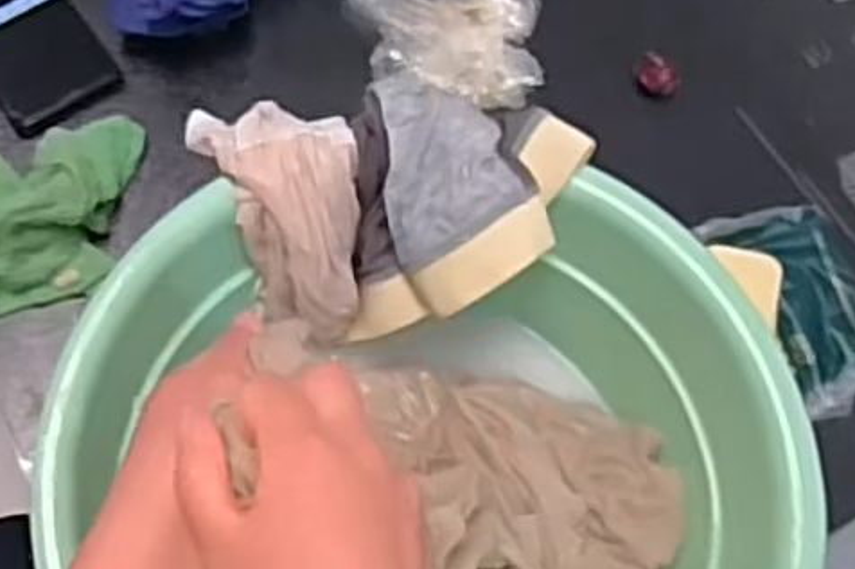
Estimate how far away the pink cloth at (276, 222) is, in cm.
62.1
